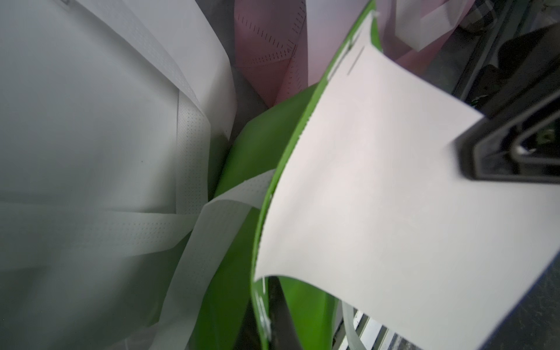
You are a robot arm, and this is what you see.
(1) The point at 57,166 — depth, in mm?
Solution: 93 mm
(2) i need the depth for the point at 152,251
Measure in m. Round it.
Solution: 0.13 m
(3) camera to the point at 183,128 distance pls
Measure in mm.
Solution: 147 mm
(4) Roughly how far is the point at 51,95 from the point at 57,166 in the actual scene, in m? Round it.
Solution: 0.03 m
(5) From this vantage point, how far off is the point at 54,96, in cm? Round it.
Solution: 9 cm
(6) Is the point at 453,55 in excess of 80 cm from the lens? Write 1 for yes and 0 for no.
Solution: 0
